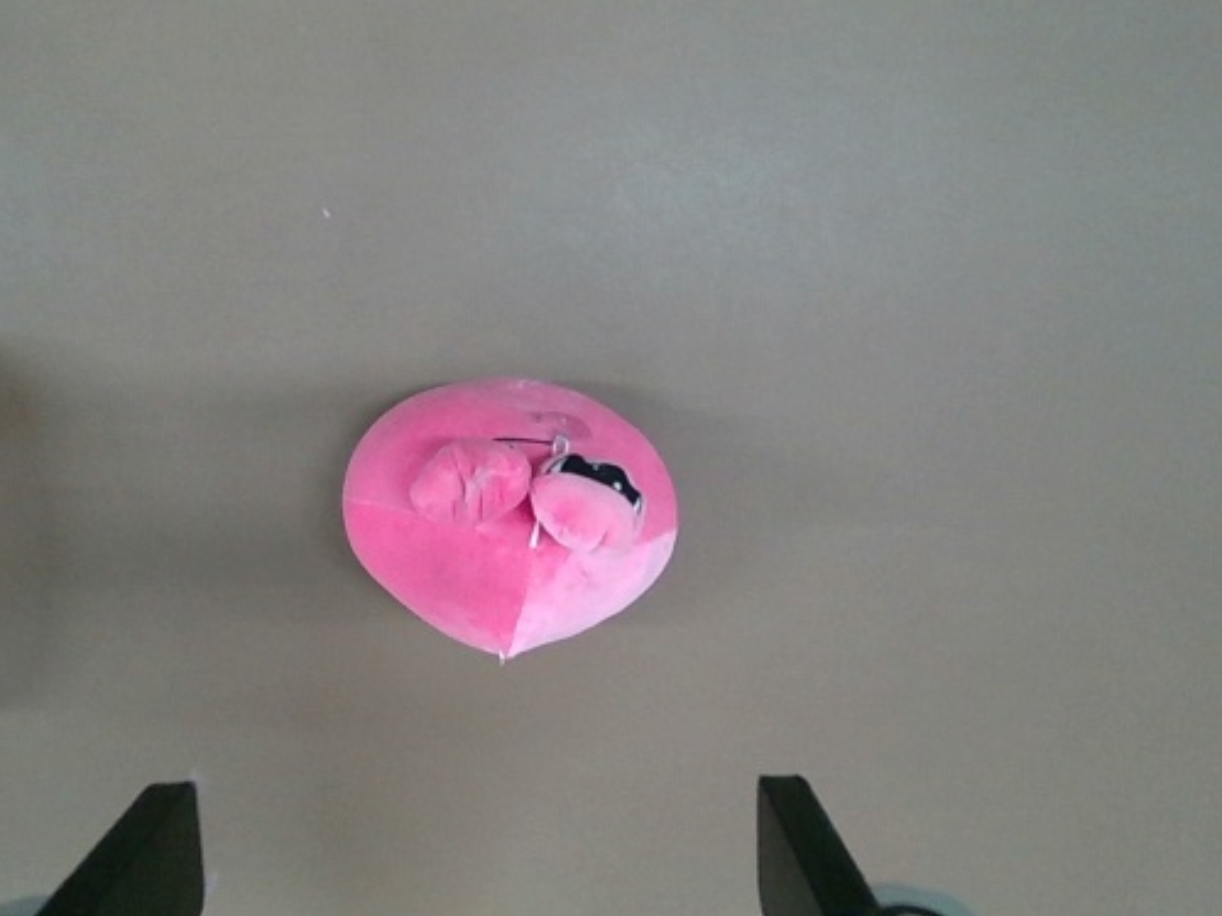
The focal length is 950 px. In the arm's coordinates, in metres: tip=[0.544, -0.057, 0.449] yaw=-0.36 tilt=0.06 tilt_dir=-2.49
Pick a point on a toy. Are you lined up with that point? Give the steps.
Toy: pixel (513, 508)
Where the gripper would land: (534, 468)
Error right in the image ≈ -0.011 m
Error up in the image ≈ -0.019 m
Image right, in the arm's axes = (cos(yaw), sin(yaw)) = (cos(-0.36), sin(-0.36)) = (0.936, -0.352)
Image up, in the arm's axes = (-sin(yaw), cos(yaw)) = (0.352, 0.936)
Move = error right * image right + error up * image up = -0.011 * (0.936, -0.352) + (-0.019) * (0.352, 0.936) = (-0.017, -0.014) m
Goal = tip + move = (0.544, -0.057) + (-0.017, -0.014) = (0.527, -0.071) m
Length of the move = sqrt((-0.017)^2 + (-0.014)^2) = 0.022 m
Lined up (within 0.02 m)? 0.022 >= 0.02, so no
